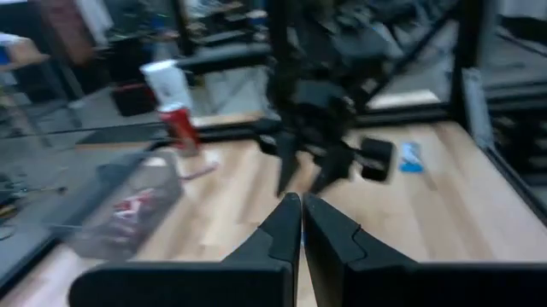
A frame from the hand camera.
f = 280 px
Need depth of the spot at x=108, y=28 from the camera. Measured from the camera, the spot at x=108, y=28 is 157.7 inches away.
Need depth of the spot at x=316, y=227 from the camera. Measured from the camera, the spot at x=316, y=227 is 3.1 inches away.
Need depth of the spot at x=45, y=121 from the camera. Measured from the camera, the spot at x=45, y=121 is 173.5 inches away.
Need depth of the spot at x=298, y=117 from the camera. Measured from the camera, the spot at x=298, y=117 is 13.5 inches away.
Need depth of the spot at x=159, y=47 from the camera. Measured from the camera, the spot at x=159, y=47 is 172.5 inches away.
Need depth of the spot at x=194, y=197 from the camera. Measured from the camera, the spot at x=194, y=197 is 20.8 inches away.
